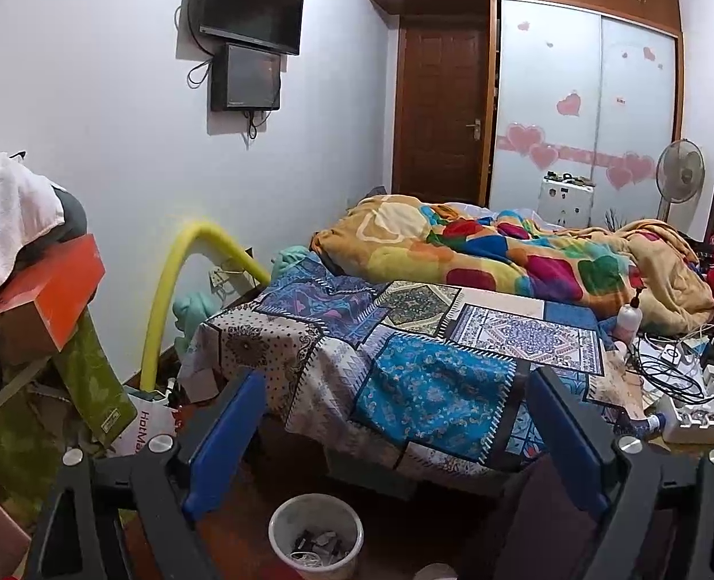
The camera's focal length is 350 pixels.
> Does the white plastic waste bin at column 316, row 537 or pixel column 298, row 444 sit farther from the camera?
Looks like pixel column 298, row 444.
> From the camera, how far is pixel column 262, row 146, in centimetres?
160.2 cm, roughly.
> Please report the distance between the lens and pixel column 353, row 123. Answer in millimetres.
Looks like 2507 mm.
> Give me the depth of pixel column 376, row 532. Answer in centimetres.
It's roughly 72.9 cm from the lens.
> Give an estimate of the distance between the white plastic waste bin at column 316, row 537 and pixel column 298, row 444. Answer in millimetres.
I get 349 mm.
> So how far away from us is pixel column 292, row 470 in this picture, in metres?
About 0.913 m from the camera.
